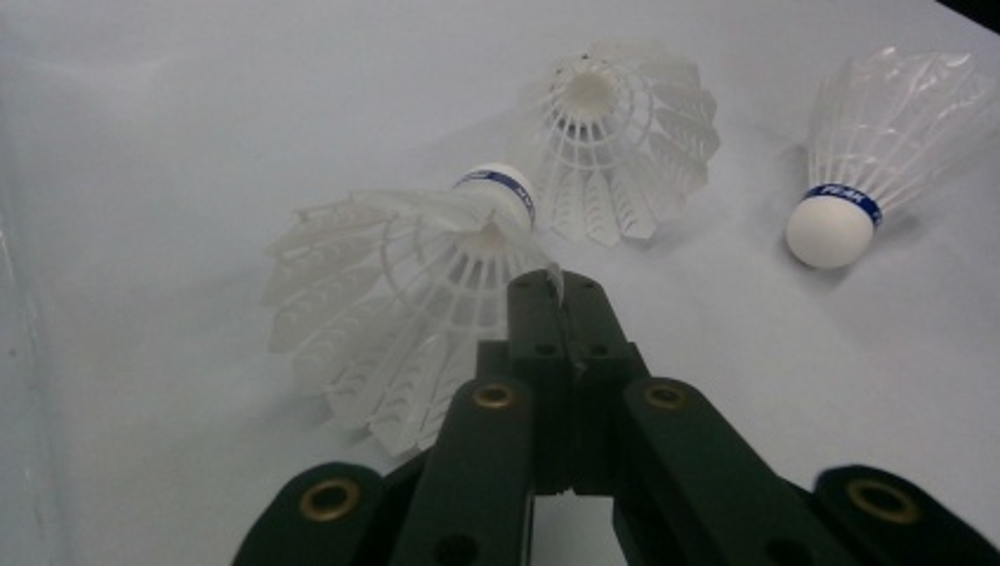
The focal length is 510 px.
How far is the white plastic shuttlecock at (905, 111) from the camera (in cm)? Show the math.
Real size ~ 7.7 cm
Edges: (791, 215), (967, 55)
Apparent size = sqrt((967 - 791)**2 + (215 - 55)**2) = 238 px
Distance = focal length * real size / apparent size = 510 * 7.7 / 238 = 16.5 cm
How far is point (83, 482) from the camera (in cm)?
10.3
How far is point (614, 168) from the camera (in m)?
0.174
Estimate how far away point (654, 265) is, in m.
0.170
